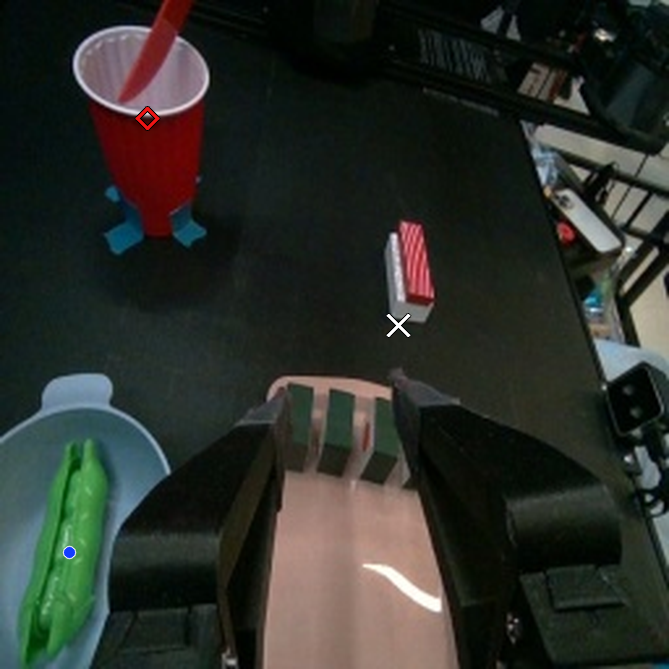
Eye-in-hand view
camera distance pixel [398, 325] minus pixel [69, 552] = 0.185 meters.
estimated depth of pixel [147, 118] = 0.308 meters.
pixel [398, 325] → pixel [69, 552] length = 0.303 meters.
